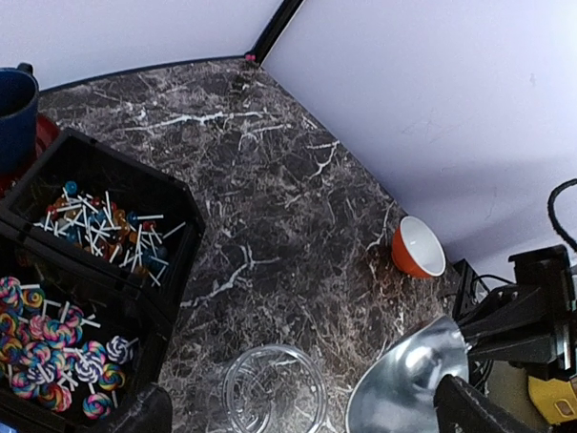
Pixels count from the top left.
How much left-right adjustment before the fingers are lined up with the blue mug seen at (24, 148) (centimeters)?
Estimate: 29.1 centimeters left.

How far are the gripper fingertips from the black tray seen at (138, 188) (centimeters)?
About 28.2 centimeters.

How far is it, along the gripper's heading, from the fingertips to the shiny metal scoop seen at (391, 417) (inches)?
Close to 1.7 inches.

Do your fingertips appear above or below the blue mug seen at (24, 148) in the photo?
The fingertips appear below the blue mug seen at (24, 148) in the photo.

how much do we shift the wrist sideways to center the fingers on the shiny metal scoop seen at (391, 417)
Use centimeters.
Close to 5.2 centimeters right.

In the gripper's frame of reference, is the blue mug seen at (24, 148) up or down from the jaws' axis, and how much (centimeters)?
Go 6.3 centimeters up.

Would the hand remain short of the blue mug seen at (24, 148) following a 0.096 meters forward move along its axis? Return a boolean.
true

